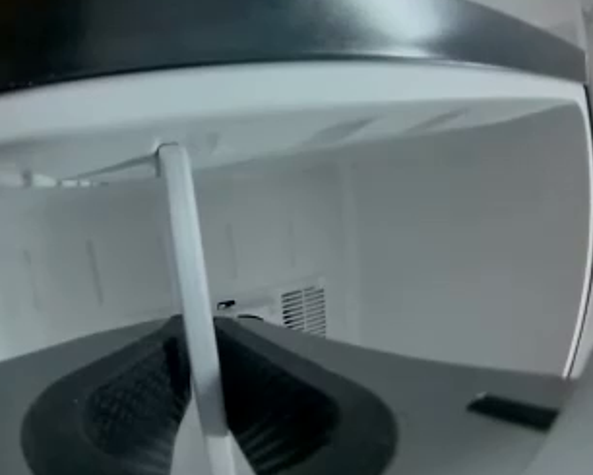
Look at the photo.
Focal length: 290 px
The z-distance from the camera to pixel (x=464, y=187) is 192 mm.
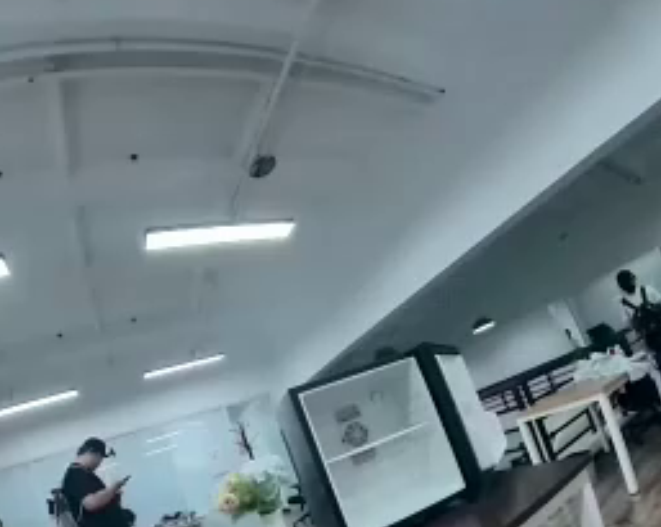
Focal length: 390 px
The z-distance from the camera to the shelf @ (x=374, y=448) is 1167 mm.
